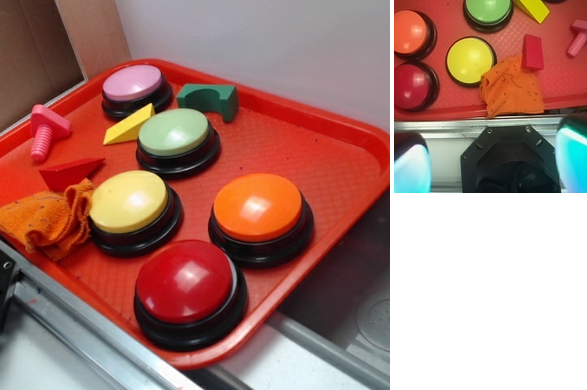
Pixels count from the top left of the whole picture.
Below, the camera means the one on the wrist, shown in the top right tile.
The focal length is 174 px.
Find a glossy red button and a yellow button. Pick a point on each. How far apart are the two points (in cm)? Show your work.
Glossy red button: pixel (409, 85), depth: about 26.2 cm
Yellow button: pixel (469, 59), depth: about 26.7 cm
Difference in the image plane: about 10.0 cm
Depth difference = 26.7 - 26.2 = 0.5 cm
Distance = sqrt(difference in the image plane^2 + depth difference^2) = sqrt(10.0^2 + 0.5^2) = 10.0 cm
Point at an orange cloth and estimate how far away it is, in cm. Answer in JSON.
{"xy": [511, 87], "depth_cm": 27.3}
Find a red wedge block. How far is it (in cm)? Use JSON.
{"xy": [533, 52], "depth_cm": 28.4}
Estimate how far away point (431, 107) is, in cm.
29.7
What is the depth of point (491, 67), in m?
0.273
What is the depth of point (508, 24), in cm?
30.4
